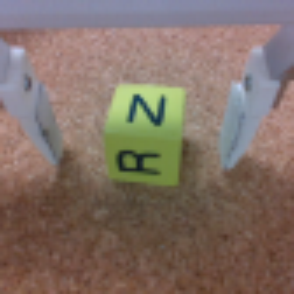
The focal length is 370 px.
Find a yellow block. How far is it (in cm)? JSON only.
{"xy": [145, 134], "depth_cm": 15.7}
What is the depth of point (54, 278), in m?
0.147
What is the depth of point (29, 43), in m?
0.271
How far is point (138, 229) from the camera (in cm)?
16.2
